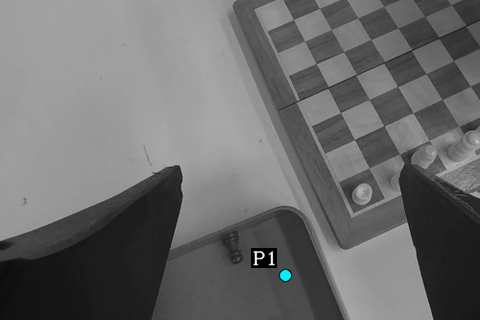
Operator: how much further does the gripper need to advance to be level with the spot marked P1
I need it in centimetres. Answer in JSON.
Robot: {"answer_cm": 2.8}
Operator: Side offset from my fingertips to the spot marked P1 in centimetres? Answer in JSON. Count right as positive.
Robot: {"right_cm": -0.9}
